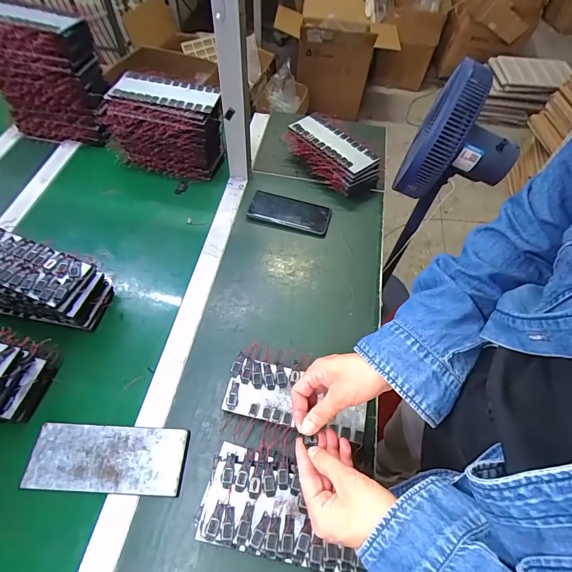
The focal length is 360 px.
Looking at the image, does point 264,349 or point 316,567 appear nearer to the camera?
point 316,567

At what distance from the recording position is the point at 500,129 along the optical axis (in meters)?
2.110

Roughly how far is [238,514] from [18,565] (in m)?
0.257

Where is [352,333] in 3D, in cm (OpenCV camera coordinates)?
(11.1, 7.9, 59.6)

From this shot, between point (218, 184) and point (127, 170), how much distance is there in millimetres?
190

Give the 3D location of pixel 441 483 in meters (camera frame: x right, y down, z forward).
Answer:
(0.142, 0.181, 0.329)

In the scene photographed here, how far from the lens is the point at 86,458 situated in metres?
0.477

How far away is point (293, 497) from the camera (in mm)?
436

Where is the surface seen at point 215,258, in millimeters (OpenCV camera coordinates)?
(-129, -51, 660)

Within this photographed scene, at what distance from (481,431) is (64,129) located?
93.5 cm

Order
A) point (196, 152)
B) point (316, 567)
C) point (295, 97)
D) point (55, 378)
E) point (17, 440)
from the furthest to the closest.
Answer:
point (295, 97)
point (196, 152)
point (55, 378)
point (17, 440)
point (316, 567)

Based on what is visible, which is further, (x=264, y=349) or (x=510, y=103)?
(x=510, y=103)

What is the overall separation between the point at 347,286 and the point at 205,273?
0.257m

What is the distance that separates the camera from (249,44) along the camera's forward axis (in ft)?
6.065

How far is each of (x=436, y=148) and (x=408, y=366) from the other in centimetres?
55.2

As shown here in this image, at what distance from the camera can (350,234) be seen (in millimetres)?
714

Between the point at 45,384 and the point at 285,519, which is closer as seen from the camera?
the point at 285,519

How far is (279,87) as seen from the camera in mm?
1843

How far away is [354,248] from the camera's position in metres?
0.698

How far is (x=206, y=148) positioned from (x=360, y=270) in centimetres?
39.1

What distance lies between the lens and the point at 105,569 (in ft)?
1.384

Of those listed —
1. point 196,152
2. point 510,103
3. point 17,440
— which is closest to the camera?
point 17,440

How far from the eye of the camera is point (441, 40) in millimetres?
2185
